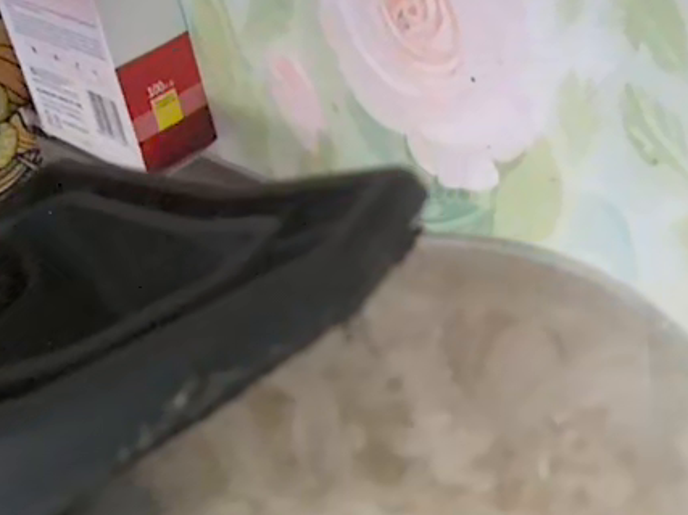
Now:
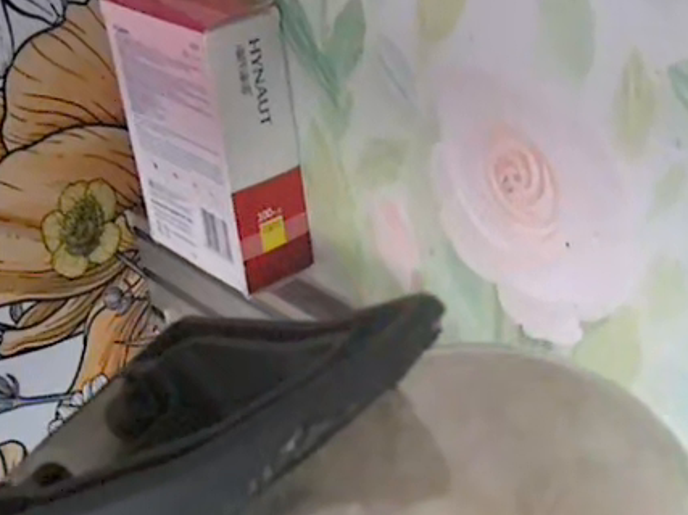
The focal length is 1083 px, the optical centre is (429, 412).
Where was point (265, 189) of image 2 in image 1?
[152, 59]
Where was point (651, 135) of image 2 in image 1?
out of view
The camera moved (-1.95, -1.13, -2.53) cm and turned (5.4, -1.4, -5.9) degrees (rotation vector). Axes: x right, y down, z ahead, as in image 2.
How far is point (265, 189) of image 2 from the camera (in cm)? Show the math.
In image 1: (152, 59)
Lens distortion: small, but non-square pixels can throw off triangulation
Depth by eye ≈ 55.0 cm
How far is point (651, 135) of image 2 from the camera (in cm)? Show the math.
In image 1: out of view, so can't triangulate
Depth by eye ≈ 38.7 cm
